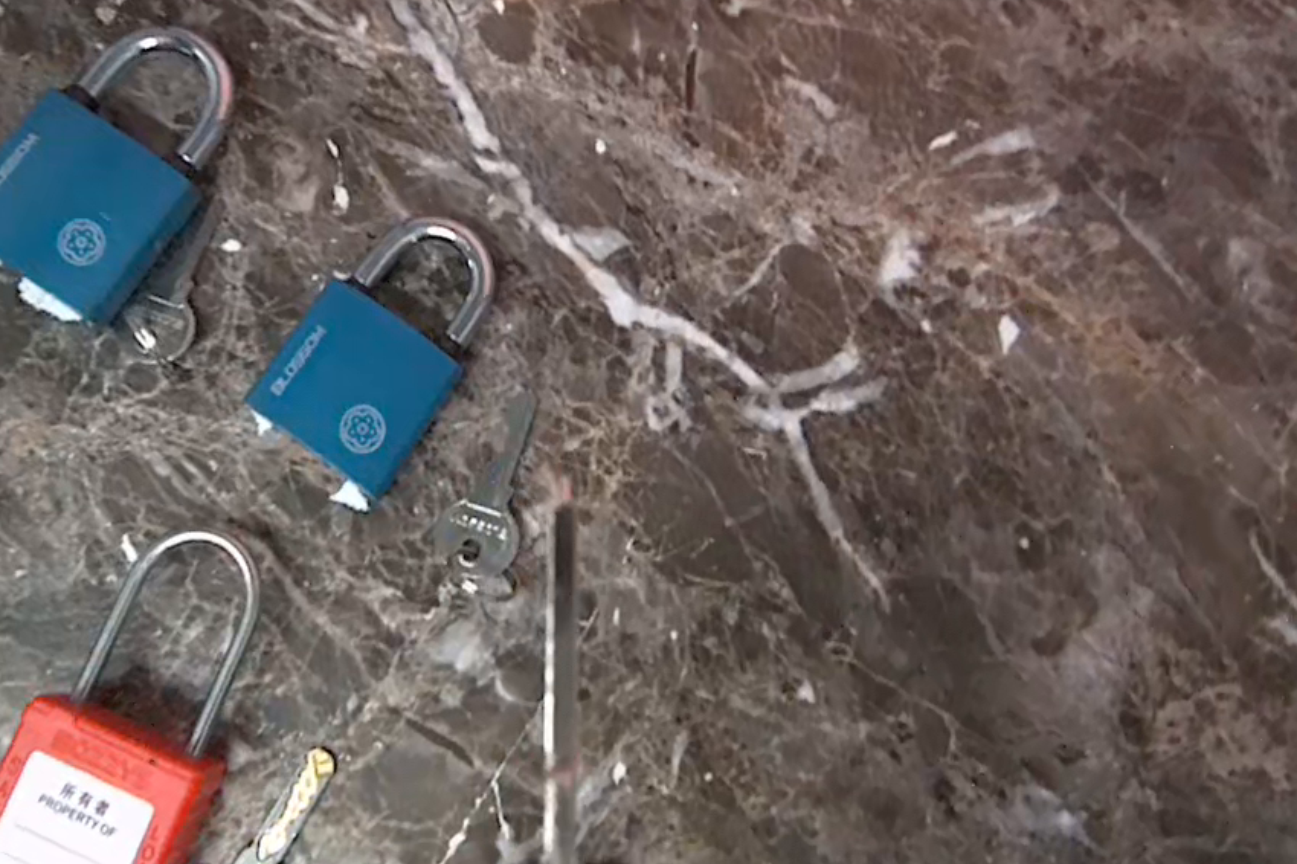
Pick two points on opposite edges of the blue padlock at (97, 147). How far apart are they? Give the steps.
Physical size ≈ 4.5 cm
Edge pixels: (40, 102), (188, 220)
Size in pixels = √((188 - 40)² + (220 - 102)²) = 189 px
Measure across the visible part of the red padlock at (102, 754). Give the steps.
Physical size ≈ 4.1 cm
Edge pixels: (23, 716), (211, 807)
Size in pixels = √((211 - 23)² + (807 - 716)²) = 209 px
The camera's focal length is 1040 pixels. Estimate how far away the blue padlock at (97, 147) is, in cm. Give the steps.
Depth = focal length × physical size / size in pixels = 1040 × 4.5 / 189 = 24.8 cm
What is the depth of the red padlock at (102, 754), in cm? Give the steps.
Depth = focal length × physical size / size in pixels = 1040 × 4.1 / 209 = 20.4 cm
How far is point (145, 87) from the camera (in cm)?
26.7
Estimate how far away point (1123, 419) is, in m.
0.251
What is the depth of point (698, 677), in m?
0.232
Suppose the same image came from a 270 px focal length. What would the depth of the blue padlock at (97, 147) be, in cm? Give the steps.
Depth = focal length × physical size / size in pixels = 270 × 4.5 / 189 = 6.4 cm
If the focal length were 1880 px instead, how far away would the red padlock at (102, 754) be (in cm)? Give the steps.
Depth = focal length × physical size / size in pixels = 1880 × 4.1 / 209 = 36.9 cm
